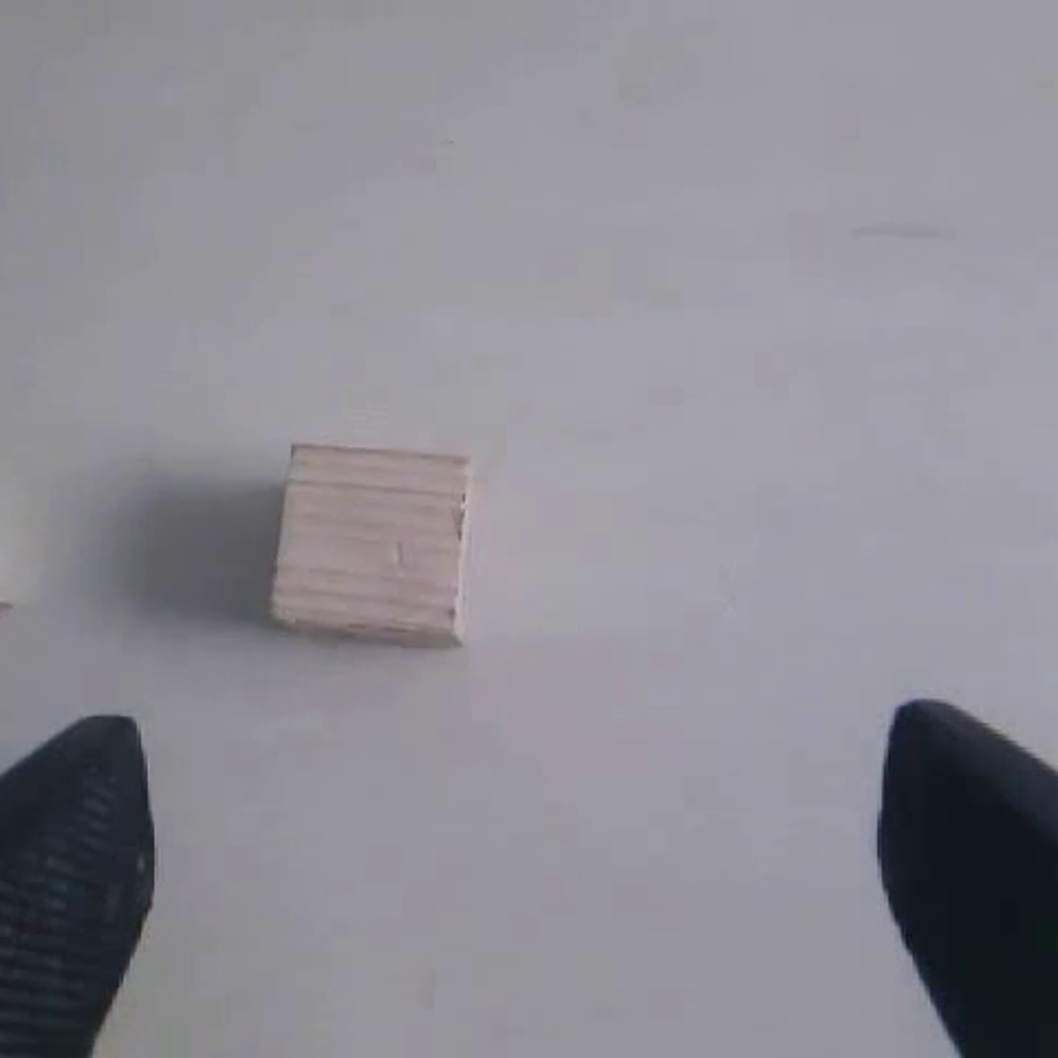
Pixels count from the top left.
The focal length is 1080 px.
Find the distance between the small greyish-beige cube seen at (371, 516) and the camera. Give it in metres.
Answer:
From where the picture was taken, the small greyish-beige cube seen at (371, 516) is about 0.291 m away.
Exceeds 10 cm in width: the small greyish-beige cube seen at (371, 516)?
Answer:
no
